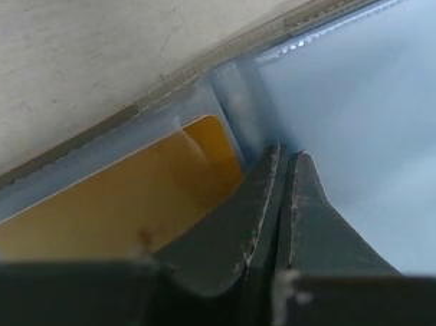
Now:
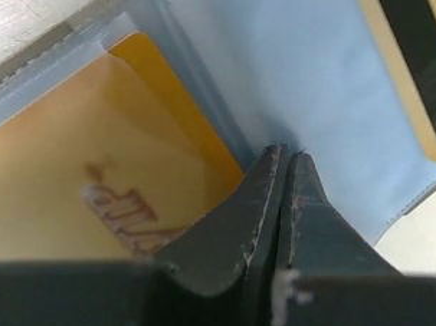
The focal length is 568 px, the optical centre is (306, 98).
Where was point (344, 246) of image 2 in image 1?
on the gripper
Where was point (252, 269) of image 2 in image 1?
on the gripper
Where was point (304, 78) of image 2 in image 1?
hidden
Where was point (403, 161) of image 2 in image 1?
hidden
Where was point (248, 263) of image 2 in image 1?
on the gripper
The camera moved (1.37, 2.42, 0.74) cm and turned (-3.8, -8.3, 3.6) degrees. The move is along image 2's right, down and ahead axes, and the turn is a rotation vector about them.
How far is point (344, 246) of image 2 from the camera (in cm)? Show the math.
Match in image 1: it moves with the camera, so can't triangulate
Depth ~ 8.4 cm
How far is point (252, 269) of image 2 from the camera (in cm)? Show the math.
Match in image 1: it moves with the camera, so can't triangulate
Depth ~ 7.4 cm
